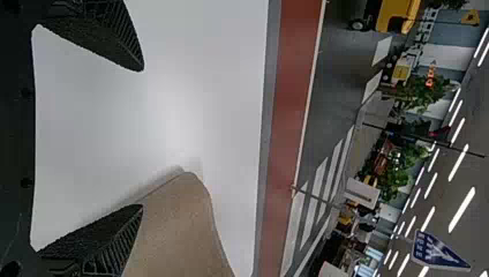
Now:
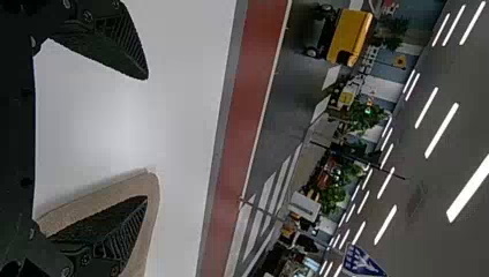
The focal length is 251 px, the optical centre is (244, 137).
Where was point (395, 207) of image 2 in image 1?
[472, 189]
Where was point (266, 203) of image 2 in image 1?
[320, 191]
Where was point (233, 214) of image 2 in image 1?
[286, 203]
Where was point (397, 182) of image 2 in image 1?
[473, 161]
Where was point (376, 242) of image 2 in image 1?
[451, 230]
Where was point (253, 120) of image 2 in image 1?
[299, 105]
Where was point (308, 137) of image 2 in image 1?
[360, 119]
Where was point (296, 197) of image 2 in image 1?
[352, 184]
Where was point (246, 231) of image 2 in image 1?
[301, 219]
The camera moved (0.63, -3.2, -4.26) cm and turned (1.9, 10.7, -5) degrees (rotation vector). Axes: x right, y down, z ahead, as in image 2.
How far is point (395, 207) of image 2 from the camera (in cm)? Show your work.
Same point in image 1: (472, 189)
Lens distortion: small
With the camera's turn undone = (472, 189) rotated by (-1.9, -10.7, 5) degrees = (395, 206)
Parallax in y = 206 - 207 = -1 px, too small to triangulate
Estimated depth ≈ 629.3 cm
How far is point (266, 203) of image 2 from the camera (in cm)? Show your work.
Same point in image 1: (320, 191)
Lens distortion: small
With the camera's turn undone = (320, 191) rotated by (-1.9, -10.7, 5) degrees = (266, 202)
Parallax in y = 202 - 203 = -1 px, too small to triangulate
Estimated depth ≈ 565.3 cm
